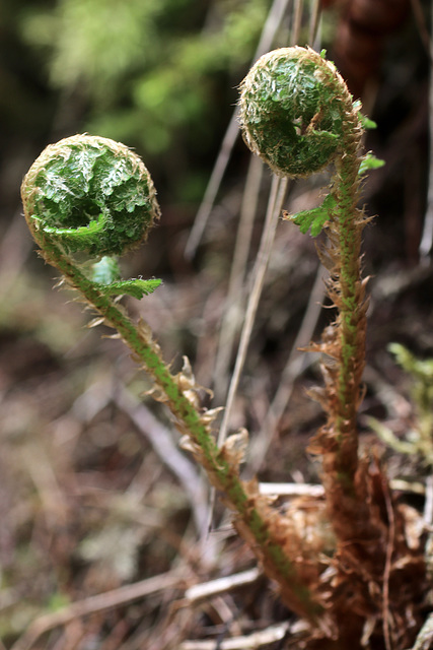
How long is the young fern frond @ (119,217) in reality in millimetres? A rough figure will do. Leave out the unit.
126
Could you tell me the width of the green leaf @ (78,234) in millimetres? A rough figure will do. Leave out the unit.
5
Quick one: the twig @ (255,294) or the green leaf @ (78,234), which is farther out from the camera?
twig
